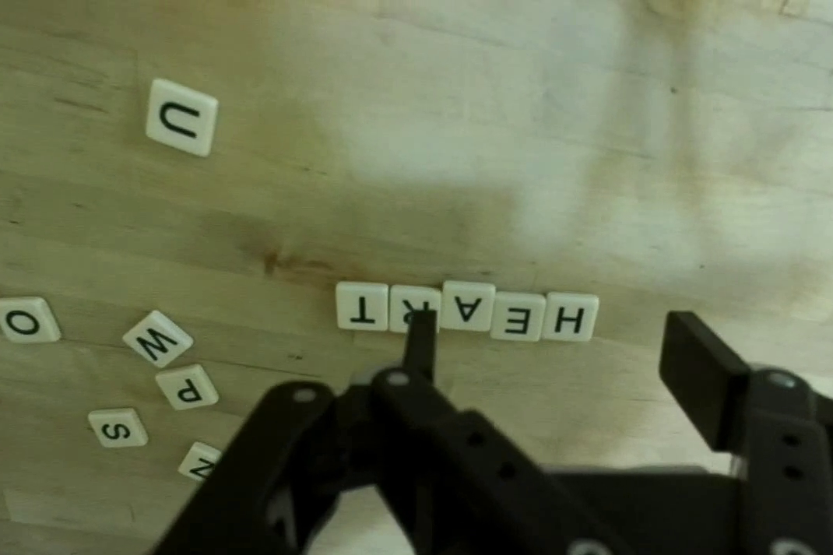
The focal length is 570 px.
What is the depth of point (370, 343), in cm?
22.0
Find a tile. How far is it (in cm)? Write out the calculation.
Position in the image: (181, 119)
Opposite edges: (148, 106), (214, 128)
Apparent size = √((214 − 148)² + (128 − 106)²) = 70 px
Actual size ≈ 2.0 cm
Distance = focal length × actual size / apparent size = 570 × 2.0 / 70 = 16.3 cm
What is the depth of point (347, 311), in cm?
20.8
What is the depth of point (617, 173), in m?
0.183
